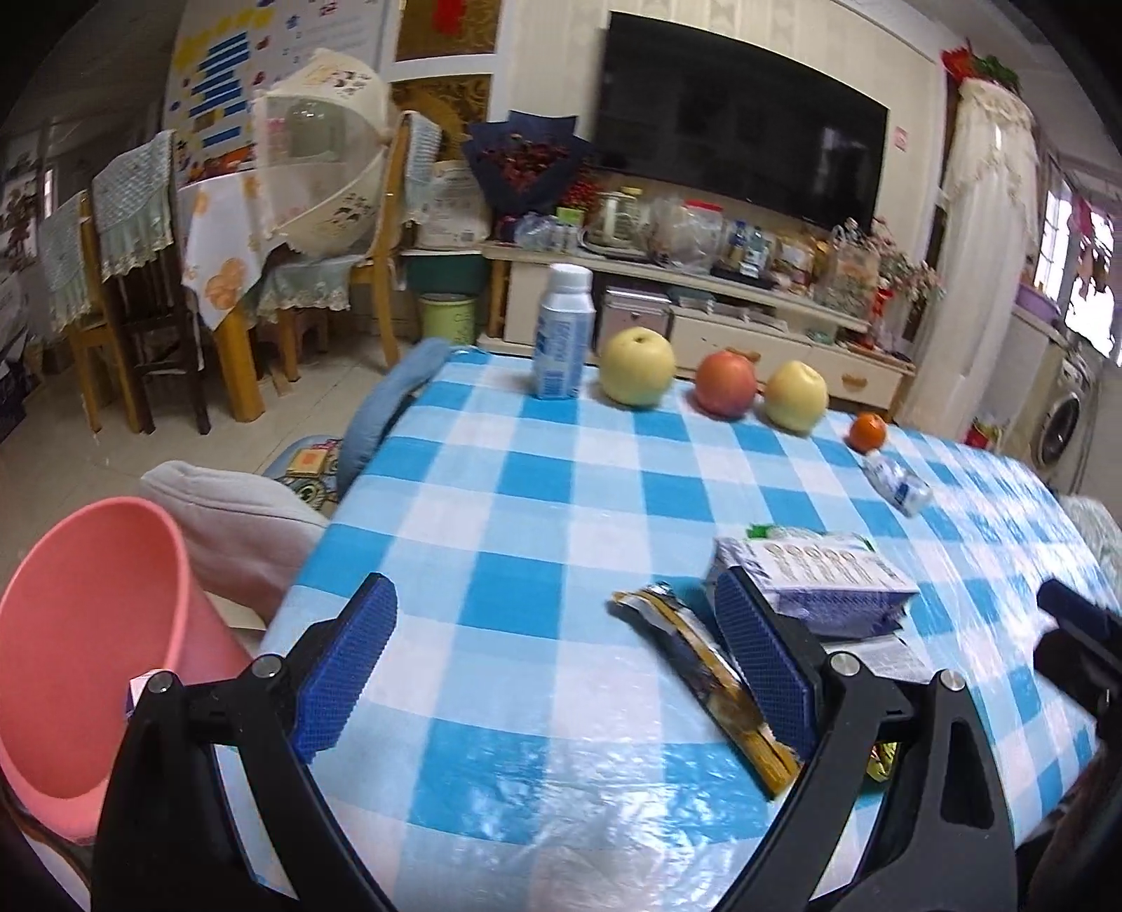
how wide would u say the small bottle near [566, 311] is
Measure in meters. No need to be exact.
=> approximately 0.05m
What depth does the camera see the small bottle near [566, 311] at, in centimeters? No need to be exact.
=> approximately 38cm
